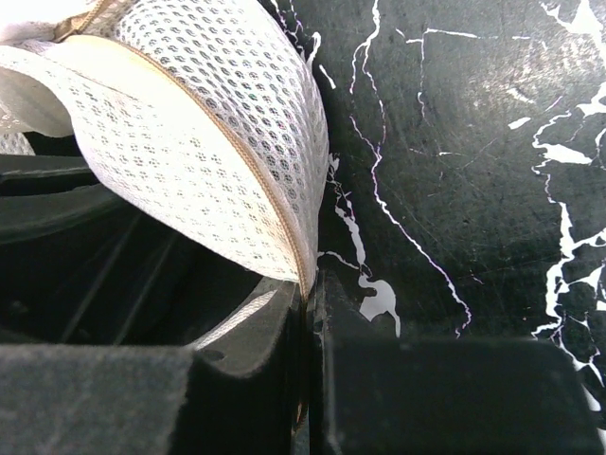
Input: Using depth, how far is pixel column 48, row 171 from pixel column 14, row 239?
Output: That's roughly 0.031 m.
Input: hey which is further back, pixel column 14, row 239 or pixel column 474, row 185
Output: The more distant is pixel column 474, row 185.
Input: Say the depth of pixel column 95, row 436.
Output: 0.030 m.
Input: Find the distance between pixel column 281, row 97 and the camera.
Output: Somewhere near 0.139 m.
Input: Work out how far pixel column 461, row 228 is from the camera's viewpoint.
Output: It's about 0.140 m away.
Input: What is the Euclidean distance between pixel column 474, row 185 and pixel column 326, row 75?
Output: approx 0.072 m
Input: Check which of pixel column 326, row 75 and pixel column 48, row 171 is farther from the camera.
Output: I think pixel column 326, row 75.
